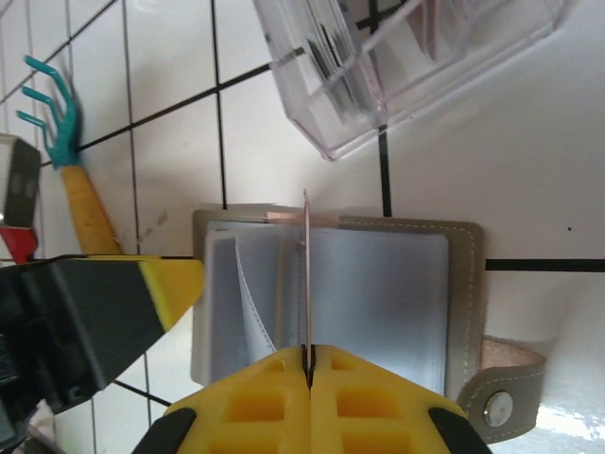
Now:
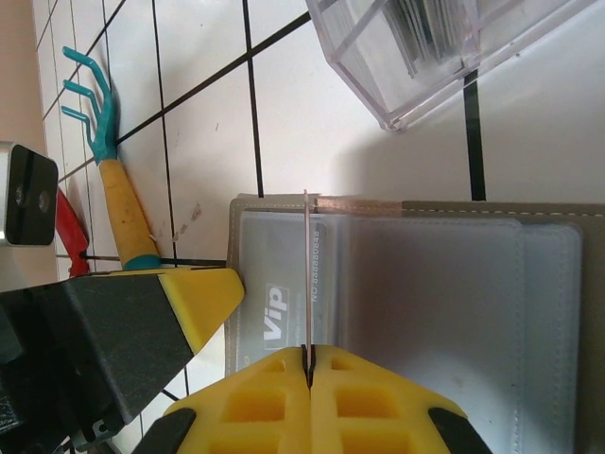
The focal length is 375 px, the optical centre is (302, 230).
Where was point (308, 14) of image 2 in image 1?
[269, 66]
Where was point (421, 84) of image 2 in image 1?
[350, 130]
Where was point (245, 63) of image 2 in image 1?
[213, 95]
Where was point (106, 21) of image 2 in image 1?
[71, 35]
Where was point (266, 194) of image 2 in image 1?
[228, 204]
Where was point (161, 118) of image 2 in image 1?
[128, 132]
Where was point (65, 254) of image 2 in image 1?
[10, 258]
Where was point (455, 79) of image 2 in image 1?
[372, 129]
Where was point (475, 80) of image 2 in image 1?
[385, 130]
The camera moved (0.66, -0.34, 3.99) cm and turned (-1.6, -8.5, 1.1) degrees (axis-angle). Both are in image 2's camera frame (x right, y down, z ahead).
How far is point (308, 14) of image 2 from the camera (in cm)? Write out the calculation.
In image 1: (269, 66)
Lens distortion: small
Corrected for the turn = (269, 66) rotated by (1.6, 8.5, -1.1) degrees = (321, 54)
Parallax in y = 54 - 14 = 40 px
Pixels from centre = 54 - 230 = -176 px
Depth = (focal length * move down - pixels from centre * move ahead) / parallax = (375 * (-0.34) - (-176) * 3.99) / 40 = (-127.5 - (-702.24)) / 40 = 574.74 / 40 = 14.4 cm
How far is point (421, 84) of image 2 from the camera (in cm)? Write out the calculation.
In image 1: (350, 130)
Lens distortion: small
Corrected for the turn = (350, 130) rotated by (1.6, 8.5, -1.1) degrees = (407, 114)
Parallax in y = 114 - 84 = 30 px
Pixels from centre = 114 - 230 = -116 px
Depth = (focal length * move down - pixels from centre * move ahead) / parallax = (375 * (-0.34) - (-116) * 3.99) / 30 = (-127.5 - (-462.84)) / 30 = 335.34 / 30 = 11.2 cm
